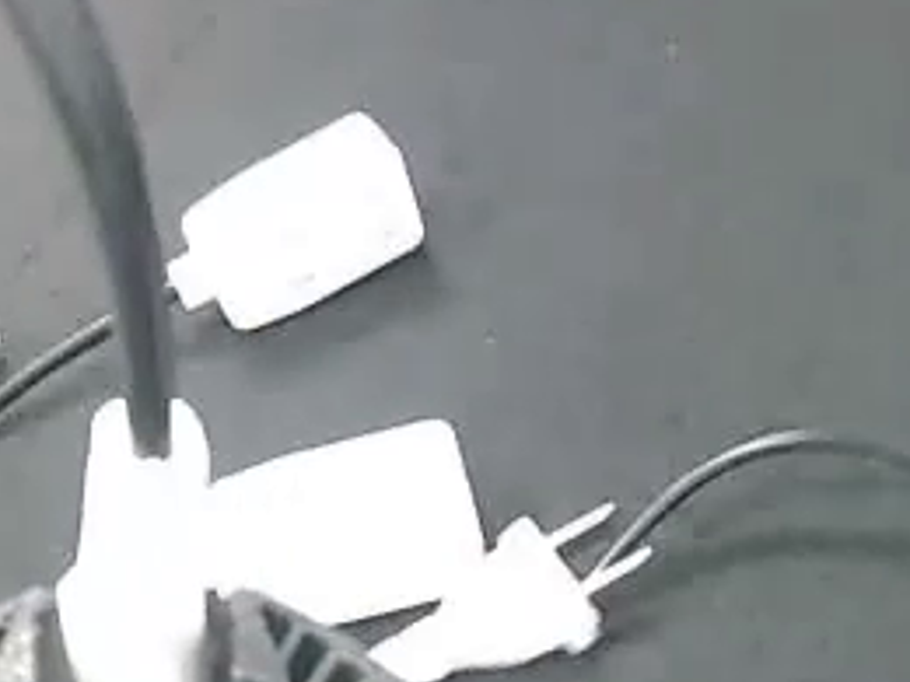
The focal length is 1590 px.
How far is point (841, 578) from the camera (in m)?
0.267
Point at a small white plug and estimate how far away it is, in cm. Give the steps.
Pixel: (519, 610)
Endpoints: (477, 565), (555, 650)
Size in pixels = √((555 − 477)² + (650 − 565)²) = 115 px
Actual size ≈ 2.0 cm
Depth = focal length × actual size ÷ size in pixels = 1590 × 2.0 ÷ 115 = 27.7 cm
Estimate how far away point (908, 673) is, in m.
0.252
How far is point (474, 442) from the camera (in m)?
0.314
